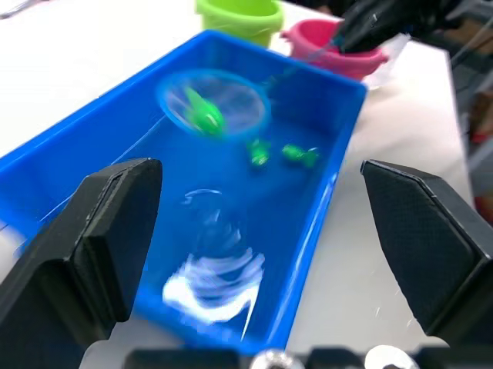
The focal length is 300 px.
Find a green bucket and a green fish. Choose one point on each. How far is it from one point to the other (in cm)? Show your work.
Green bucket: pixel (252, 21), depth ≈ 39.0 cm
Green fish: pixel (295, 154), depth ≈ 30.8 cm
Difference in the image plane ≈ 18.6 cm
Depth difference = 39.0 − 30.8 = 8.2 cm
Total distance = √(difference in the image plane² + depth difference²) = √(18.6² + 8.2²) = 20.3 cm
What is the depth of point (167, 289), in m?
0.202
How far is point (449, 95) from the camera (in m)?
0.517
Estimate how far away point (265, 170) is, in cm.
29.5
